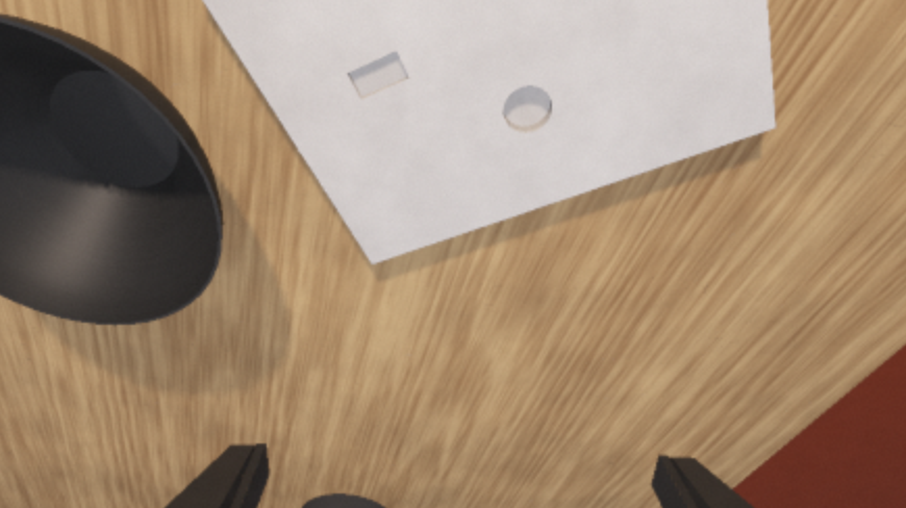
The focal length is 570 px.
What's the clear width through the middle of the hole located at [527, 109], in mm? About 22 millimeters
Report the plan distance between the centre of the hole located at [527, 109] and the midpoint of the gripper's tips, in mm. About 29 millimeters
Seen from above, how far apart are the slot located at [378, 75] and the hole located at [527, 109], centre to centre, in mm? About 70 millimeters
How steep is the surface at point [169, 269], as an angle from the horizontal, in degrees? About 59 degrees
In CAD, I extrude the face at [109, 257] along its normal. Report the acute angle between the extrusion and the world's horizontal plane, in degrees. About 35 degrees
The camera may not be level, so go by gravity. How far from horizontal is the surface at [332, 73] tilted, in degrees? About 0 degrees
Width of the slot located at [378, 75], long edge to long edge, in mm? About 13 millimeters
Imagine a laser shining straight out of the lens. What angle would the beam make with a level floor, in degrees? About 53 degrees
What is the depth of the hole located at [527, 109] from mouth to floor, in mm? About 7 millimeters
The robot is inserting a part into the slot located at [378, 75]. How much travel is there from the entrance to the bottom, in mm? About 4 millimeters
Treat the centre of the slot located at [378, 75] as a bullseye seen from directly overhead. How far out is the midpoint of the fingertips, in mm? About 42 millimeters
